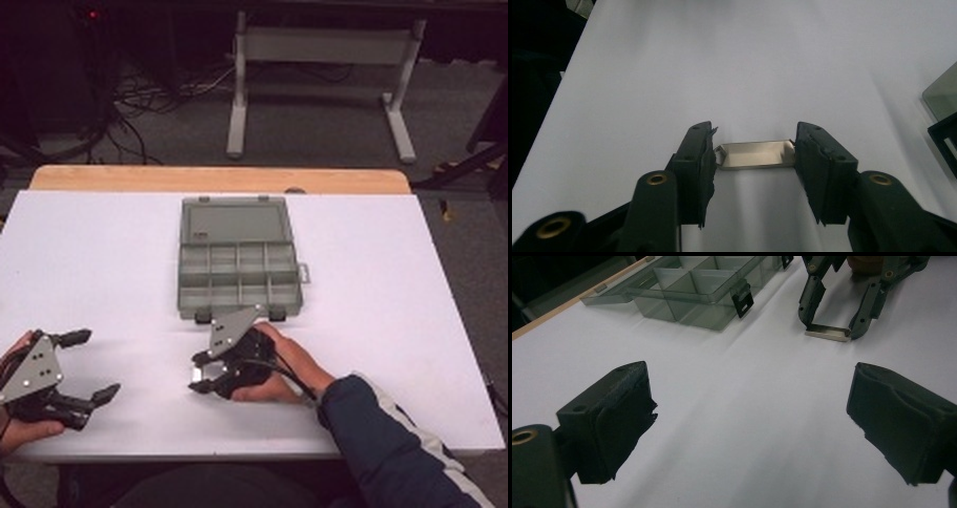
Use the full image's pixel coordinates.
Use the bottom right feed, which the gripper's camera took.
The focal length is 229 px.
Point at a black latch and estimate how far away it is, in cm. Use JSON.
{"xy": [743, 302], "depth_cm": 23.5}
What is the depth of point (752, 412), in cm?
16.2
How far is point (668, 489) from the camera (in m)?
0.135
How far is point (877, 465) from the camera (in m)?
0.122
